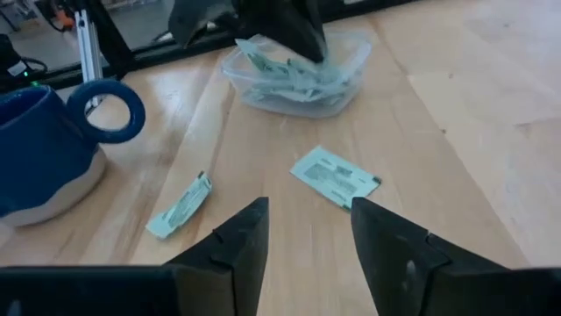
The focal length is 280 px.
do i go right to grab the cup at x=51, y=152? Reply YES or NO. NO
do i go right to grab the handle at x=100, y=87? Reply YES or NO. NO
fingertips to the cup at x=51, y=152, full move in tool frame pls It's 20.2 centimetres to the left, 2.0 centimetres down and 12.4 centimetres forward in the gripper's frame.
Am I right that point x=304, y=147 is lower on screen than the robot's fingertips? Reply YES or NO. NO.
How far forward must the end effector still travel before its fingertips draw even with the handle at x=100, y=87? Looks like 17.0 centimetres.
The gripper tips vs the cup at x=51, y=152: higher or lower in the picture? In the picture, the gripper tips appear lower than the cup at x=51, y=152.
